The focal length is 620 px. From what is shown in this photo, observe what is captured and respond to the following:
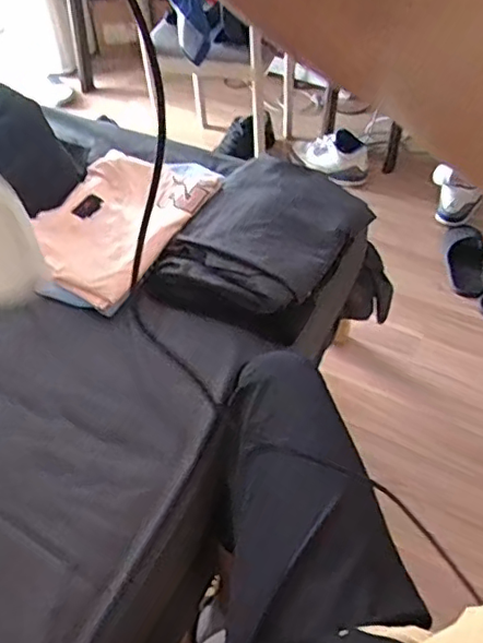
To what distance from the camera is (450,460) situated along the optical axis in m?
1.274

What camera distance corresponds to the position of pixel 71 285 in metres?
1.013

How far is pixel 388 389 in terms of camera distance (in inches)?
55.13

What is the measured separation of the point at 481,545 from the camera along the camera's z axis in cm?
115.6

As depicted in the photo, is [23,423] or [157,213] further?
[157,213]

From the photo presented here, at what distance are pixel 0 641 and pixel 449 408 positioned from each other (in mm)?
992

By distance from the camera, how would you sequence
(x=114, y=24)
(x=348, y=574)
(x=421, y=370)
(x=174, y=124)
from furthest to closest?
(x=114, y=24) > (x=174, y=124) > (x=421, y=370) > (x=348, y=574)

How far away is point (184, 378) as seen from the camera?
34.49 inches

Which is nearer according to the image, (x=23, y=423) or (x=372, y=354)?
(x=23, y=423)

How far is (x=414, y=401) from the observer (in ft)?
4.521

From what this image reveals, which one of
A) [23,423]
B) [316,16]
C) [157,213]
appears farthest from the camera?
[157,213]

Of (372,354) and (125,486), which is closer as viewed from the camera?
(125,486)

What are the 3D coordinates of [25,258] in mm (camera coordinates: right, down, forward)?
(-218, -64, 622)

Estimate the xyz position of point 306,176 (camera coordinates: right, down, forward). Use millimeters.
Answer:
(115, -257, 1089)

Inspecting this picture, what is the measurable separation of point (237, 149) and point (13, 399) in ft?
4.236

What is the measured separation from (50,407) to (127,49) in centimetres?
210.3

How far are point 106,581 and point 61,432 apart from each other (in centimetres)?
21.6

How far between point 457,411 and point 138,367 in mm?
772

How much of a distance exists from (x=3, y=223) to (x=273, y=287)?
0.437 meters

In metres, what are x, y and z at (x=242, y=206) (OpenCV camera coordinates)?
(0.001, -0.194, 1.041)

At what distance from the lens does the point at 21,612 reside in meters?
0.715

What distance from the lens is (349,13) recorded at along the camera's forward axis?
11.53 inches

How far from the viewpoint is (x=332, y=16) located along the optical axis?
0.983ft
